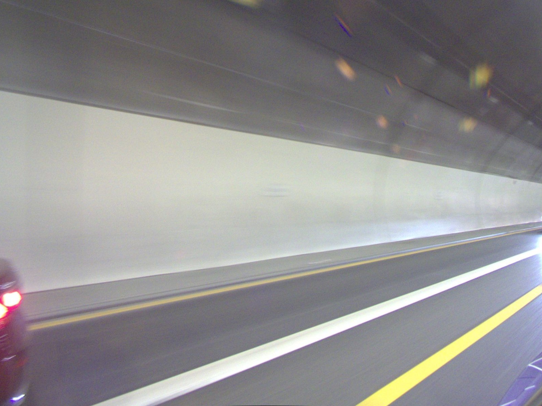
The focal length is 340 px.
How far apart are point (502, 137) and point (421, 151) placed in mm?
7127

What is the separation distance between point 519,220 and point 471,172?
29.8 feet

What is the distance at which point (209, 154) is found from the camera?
7455 mm

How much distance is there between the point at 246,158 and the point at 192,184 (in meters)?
1.56

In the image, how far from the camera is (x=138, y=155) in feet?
21.3

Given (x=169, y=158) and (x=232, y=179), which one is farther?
(x=232, y=179)

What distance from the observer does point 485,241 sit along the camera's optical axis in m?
12.7

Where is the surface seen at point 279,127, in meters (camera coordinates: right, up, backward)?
(0.21, 1.84, -8.46)

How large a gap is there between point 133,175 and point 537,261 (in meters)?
9.76

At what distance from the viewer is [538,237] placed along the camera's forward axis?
1410 centimetres

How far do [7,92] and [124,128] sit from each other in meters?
1.75

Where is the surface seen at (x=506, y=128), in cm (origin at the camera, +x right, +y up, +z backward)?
(1153, 352, -1651)

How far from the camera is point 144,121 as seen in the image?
21.0 ft

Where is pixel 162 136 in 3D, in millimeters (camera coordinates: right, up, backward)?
(-2166, 1272, -6686)

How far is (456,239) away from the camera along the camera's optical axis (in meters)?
12.9

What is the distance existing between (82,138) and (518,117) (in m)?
18.8

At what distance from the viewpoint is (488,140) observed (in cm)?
1648

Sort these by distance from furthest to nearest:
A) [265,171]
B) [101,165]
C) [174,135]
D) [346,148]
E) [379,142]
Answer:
1. [379,142]
2. [346,148]
3. [265,171]
4. [174,135]
5. [101,165]

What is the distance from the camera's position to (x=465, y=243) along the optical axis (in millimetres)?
11972

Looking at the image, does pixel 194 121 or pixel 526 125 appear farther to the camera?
pixel 526 125

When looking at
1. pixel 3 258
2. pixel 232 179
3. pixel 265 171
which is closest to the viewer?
pixel 3 258

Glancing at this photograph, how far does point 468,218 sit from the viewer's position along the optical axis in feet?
56.6

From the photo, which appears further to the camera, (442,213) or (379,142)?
(442,213)
